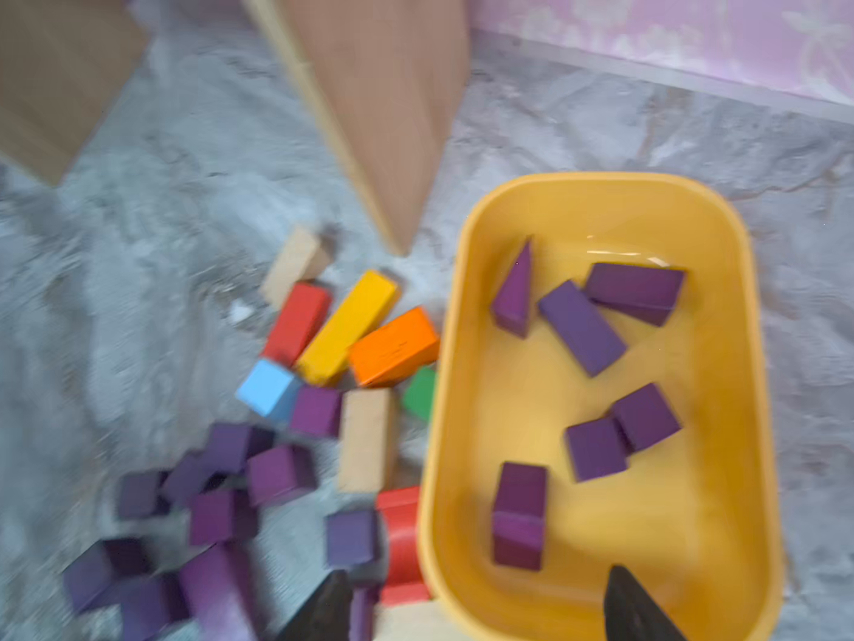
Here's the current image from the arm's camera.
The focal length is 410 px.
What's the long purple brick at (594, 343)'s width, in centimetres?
3.1
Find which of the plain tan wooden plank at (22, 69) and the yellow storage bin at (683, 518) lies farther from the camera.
plain tan wooden plank
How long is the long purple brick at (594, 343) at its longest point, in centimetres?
6.1
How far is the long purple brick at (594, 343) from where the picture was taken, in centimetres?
26.8
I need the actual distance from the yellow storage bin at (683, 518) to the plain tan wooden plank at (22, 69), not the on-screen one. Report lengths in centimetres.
64.3
